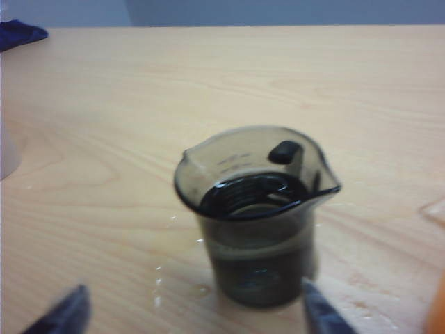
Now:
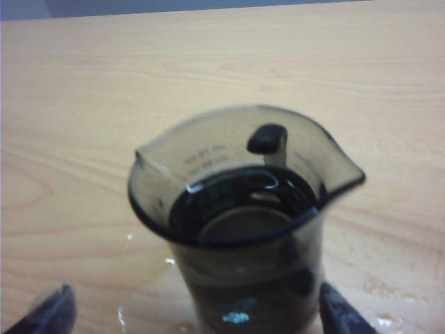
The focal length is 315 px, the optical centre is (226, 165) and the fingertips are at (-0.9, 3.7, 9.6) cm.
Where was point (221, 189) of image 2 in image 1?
[244, 187]
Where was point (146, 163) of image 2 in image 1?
[189, 161]
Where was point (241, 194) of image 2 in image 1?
[261, 194]
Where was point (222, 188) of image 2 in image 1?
[245, 187]
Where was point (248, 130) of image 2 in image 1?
[270, 144]
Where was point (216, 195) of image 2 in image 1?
[240, 191]
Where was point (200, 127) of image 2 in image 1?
[234, 138]
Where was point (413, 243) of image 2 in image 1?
[402, 252]
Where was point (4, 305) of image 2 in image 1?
[78, 256]
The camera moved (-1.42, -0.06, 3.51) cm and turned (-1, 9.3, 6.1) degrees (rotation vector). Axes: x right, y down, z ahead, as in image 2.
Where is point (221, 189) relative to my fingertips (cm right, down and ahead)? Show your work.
In image 1: (244, 187)
Lens distortion: small
Without the rotation = (244, 187) rotated by (1, -9.3, -6.1) degrees = (195, 182)
Shift in x = 195 - 221 = -26 px
Pixels from centre = 195 - 226 = -31 px
Depth = (focal length * move right - pixels from centre * move ahead) / shift = (315 * (-1.42) - (-31) * 3.51) / (-26) = (-447.3 - (-108.81)) / (-26) = -338.49 / (-26) = 13.0 cm
Right of the camera = (x - centre x) * depth / focal length = (221 - 226) * 13.0 / 315 = -0.2 cm
Down from the camera = (y - centre y) * depth / focal length = (189 - 165) * 13.0 / 315 = 1.0 cm
Offset = (right, down, depth) - fingertips = (-0.2, 1.0, 13.0) - (-0.9, 3.7, 9.6) = (0.7, -2.7, 3.4) cm
Between the fingers? no
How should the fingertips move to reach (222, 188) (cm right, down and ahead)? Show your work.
In image 1: (245, 187)
Lens distortion: small
Without the rotation = (245, 187) rotated by (1, -9.3, -6.1) degrees = (196, 182)
Shift in x = 196 - 222 = -26 px
Pixels from centre = 196 - 226 = -30 px
Depth = (focal length * move right - pixels from centre * move ahead) / shift = (315 * (-1.42) - (-30) * 3.51) / (-26) = (-447.3 - (-105.3)) / (-26) = -342 / (-26) = 13.2 cm
Right of the camera = (x - centre x) * depth / focal length = (222 - 226) * 13.2 / 315 = -0.2 cm
Down from the camera = (y - centre y) * depth / focal length = (188 - 165) * 13.2 / 315 = 1.0 cm
Offset = (right, down, depth) - fingertips = (-0.2, 1.0, 13.2) - (-0.9, 3.7, 9.6) = (0.7, -2.7, 3.6) cm
Between the fingers? no
